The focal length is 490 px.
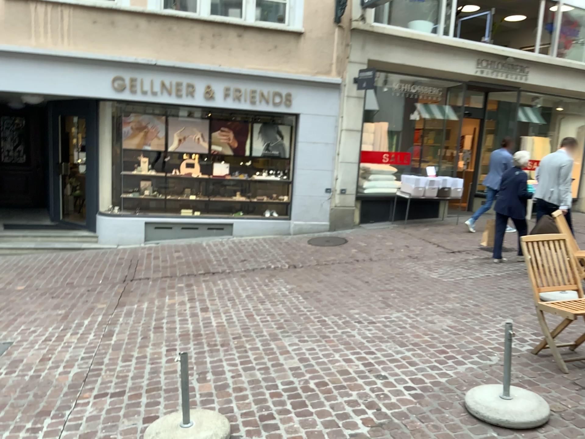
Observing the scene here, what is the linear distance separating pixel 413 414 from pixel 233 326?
83.0 inches

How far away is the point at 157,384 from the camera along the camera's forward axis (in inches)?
134

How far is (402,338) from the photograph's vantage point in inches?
161

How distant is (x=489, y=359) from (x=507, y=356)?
1.09 m

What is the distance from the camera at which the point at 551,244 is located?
12.7 ft

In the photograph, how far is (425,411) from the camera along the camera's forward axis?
288 cm

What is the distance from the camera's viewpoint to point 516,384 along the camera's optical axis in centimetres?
316

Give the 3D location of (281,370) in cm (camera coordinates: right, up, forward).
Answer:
(-5, -109, 352)

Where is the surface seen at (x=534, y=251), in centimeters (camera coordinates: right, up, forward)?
(197, -25, 389)

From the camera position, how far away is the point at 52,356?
4.04m

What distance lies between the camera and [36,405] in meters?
3.19

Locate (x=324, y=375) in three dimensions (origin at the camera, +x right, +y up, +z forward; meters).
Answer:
(0.26, -1.09, 3.42)

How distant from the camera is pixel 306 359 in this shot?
12.2ft

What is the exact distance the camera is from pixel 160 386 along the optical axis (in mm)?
3359
